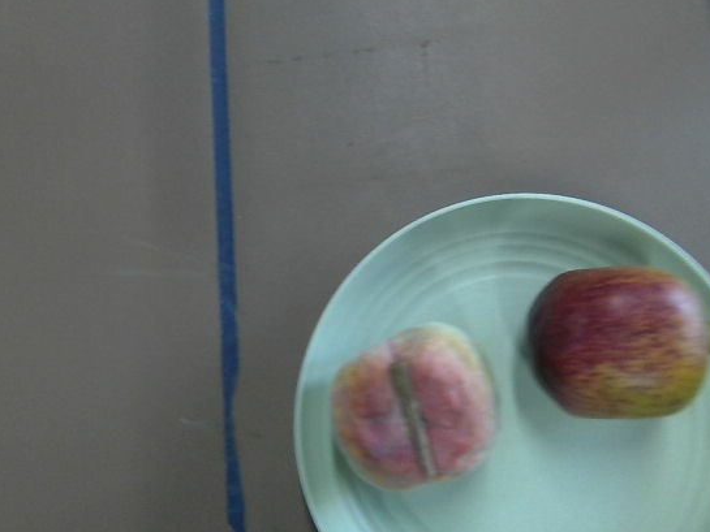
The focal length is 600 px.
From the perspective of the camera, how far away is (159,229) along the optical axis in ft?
1.168

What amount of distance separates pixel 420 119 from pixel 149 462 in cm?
25.0

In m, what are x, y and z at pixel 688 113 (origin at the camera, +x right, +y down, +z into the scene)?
(0.189, -0.086, 0.341)

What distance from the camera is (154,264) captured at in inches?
13.91

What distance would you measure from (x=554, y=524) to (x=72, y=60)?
0.390m

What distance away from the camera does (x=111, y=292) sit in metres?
0.353

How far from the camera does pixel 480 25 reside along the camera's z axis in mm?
359

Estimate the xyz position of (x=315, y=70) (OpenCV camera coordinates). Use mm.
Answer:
(-24, -118, 363)

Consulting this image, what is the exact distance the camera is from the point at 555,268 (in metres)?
0.327

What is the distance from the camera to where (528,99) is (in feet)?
1.146

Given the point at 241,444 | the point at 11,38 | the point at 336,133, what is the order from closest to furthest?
the point at 241,444, the point at 336,133, the point at 11,38

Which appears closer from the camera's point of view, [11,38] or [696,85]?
[696,85]

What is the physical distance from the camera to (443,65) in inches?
14.04

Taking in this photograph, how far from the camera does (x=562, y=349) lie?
0.263m

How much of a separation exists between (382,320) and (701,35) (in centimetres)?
24.8

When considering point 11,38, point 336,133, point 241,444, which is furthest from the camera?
point 11,38

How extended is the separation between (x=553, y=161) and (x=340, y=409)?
0.612 ft

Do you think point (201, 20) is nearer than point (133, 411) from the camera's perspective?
No

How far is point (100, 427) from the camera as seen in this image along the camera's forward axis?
34.2cm

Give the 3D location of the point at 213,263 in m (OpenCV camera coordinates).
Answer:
(-0.083, -0.002, 0.351)

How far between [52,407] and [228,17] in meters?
0.257

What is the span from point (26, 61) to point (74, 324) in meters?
0.173

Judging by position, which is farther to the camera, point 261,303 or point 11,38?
point 11,38
